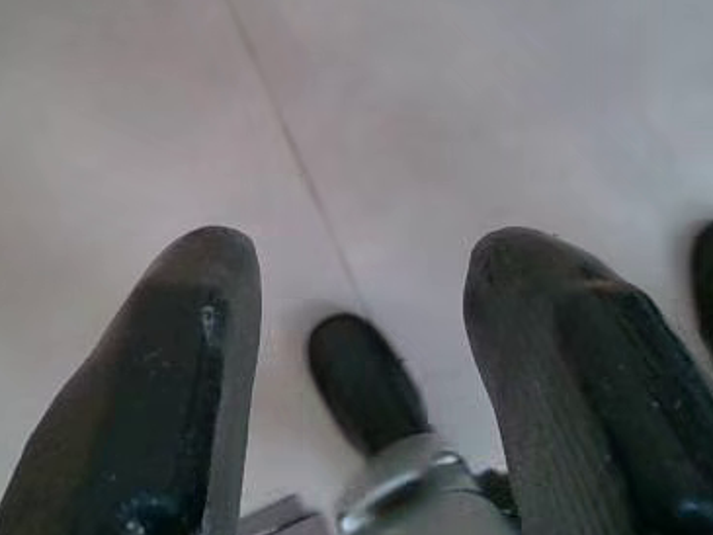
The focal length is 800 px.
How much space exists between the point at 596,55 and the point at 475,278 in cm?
62.5

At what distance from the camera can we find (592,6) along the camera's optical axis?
2.199ft

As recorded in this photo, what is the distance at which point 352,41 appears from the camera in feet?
2.165

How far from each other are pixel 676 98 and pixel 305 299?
35.8 centimetres

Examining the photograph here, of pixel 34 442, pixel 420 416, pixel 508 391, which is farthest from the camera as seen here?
pixel 420 416

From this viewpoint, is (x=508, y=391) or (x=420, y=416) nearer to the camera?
(x=508, y=391)

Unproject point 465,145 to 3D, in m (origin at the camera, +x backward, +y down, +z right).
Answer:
(-0.665, -0.104, 0.091)

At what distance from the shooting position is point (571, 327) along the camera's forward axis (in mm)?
73

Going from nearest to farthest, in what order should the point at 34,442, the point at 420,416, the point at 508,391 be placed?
the point at 34,442
the point at 508,391
the point at 420,416

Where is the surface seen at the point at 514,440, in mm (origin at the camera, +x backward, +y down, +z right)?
(-88, 18, 17)

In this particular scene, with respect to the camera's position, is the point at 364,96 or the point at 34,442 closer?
the point at 34,442

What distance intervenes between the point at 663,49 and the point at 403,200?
25.8cm

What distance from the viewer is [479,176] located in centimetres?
66.6

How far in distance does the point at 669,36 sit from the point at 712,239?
176mm

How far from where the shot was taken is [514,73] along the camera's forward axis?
2.186 feet

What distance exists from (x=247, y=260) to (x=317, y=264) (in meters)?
0.567

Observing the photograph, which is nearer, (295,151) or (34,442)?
(34,442)

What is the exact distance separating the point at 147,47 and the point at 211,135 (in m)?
0.094

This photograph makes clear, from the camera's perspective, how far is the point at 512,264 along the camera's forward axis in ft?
0.297

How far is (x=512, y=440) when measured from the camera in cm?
8.9

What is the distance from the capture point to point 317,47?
0.659 meters

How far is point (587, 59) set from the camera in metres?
0.670

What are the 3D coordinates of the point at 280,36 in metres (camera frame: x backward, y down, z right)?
(-0.657, -0.198, -0.065)
